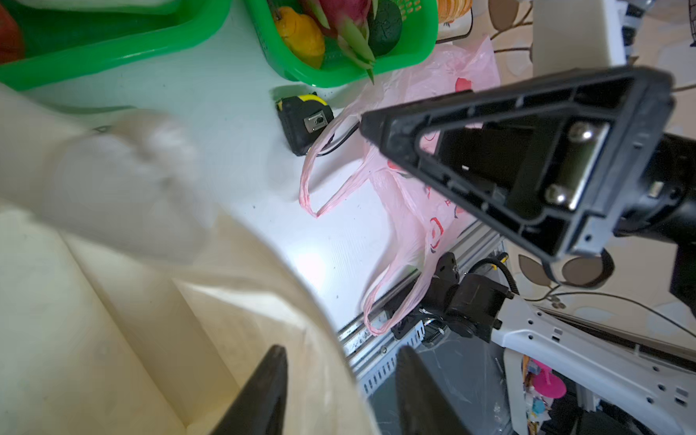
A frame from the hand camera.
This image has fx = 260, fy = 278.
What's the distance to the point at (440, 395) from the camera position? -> 71 mm
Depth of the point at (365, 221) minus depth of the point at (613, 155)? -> 345 mm
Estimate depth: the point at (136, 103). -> 263 mm
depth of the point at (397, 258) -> 452 mm
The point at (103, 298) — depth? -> 254 mm
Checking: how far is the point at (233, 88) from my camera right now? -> 314 mm
